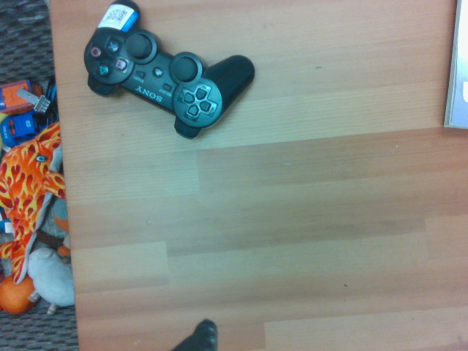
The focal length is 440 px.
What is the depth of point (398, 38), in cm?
43.8
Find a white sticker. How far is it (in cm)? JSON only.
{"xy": [119, 17], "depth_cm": 41.2}
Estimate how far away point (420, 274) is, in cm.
43.6
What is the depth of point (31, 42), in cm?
73.5
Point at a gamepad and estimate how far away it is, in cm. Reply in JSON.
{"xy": [126, 58], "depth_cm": 40.2}
